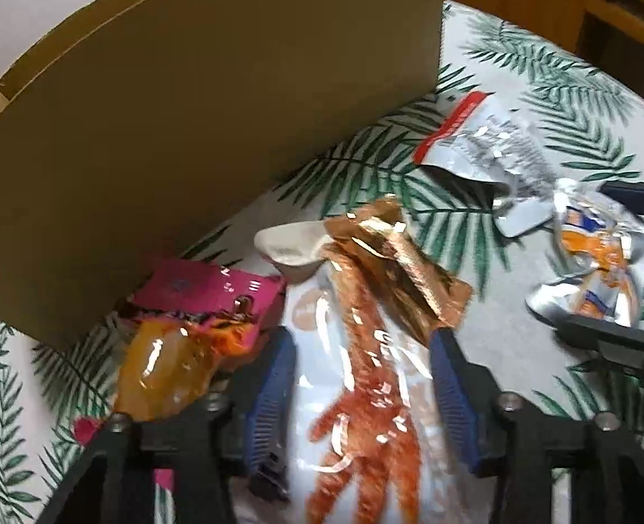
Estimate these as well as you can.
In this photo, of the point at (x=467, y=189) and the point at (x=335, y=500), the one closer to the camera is the point at (x=335, y=500).
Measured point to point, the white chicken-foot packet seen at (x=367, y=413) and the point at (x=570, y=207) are 13 centimeters apart.
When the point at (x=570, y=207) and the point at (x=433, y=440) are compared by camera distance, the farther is the point at (x=570, y=207).
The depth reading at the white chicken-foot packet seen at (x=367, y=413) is 11 centimeters.
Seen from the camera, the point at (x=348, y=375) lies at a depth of 12 centimeters.
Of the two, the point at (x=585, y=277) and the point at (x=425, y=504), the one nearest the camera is the point at (x=425, y=504).
